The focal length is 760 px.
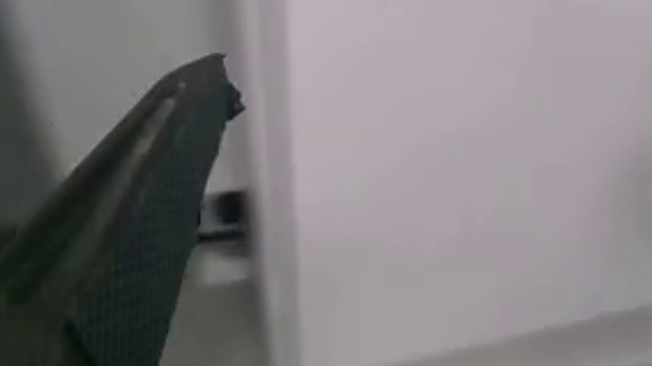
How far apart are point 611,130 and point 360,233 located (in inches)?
7.33

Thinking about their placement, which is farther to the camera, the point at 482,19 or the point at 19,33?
the point at 19,33

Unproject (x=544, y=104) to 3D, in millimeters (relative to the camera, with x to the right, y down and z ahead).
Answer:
(138, -49, 458)

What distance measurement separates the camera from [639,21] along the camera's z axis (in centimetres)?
42.1

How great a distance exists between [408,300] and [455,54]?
246 millimetres

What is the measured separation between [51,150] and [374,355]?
1.219 feet

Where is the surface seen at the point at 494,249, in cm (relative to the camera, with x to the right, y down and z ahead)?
(13.0, 5.1, 57.0)

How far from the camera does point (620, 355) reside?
2.503ft

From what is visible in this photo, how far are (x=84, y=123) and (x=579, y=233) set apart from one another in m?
0.471

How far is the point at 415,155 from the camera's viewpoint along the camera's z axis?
0.466 m

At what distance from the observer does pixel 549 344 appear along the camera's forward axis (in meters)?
0.761

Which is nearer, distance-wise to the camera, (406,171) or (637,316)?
(406,171)

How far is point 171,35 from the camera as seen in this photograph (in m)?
0.699

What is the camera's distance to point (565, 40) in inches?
16.49

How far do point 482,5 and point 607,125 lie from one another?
0.521ft

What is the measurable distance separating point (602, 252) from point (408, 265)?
18.3 cm

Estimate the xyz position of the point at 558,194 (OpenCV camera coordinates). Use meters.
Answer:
(0.171, 0.009, 0.536)

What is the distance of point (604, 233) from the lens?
59.4 cm

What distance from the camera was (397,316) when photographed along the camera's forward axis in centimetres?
60.7

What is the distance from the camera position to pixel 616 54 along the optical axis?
17.20 inches

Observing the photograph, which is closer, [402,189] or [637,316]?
[402,189]
